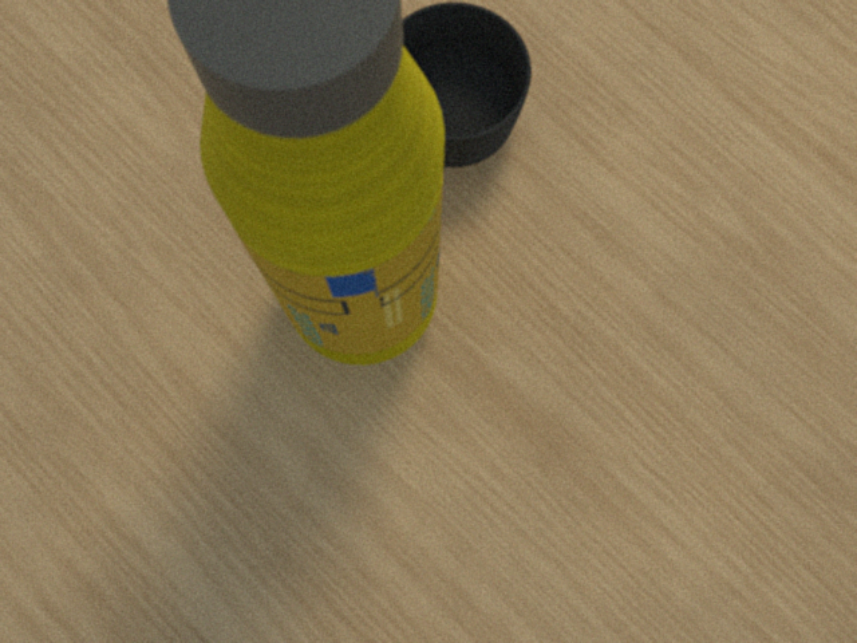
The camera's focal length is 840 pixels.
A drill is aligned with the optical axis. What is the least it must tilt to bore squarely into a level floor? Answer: 15°
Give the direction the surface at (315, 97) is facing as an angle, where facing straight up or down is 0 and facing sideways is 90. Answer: 90°
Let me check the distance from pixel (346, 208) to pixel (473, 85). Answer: 13.2 cm
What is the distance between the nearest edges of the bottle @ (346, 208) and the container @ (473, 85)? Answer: 2.0 cm
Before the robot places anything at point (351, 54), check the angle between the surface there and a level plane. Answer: 0°
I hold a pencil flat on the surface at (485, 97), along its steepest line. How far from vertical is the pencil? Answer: 90°
